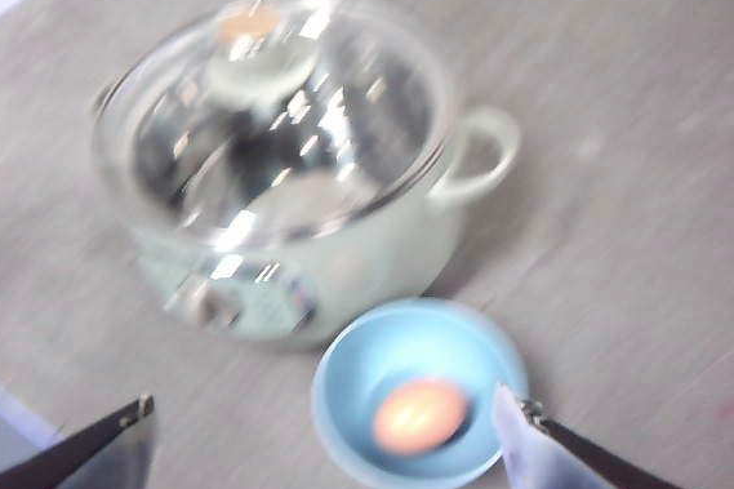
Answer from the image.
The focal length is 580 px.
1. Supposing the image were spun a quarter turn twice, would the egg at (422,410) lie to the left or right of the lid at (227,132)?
Left
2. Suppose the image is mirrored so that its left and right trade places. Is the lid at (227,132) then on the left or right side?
Right
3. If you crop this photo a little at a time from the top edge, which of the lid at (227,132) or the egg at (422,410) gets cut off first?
The lid
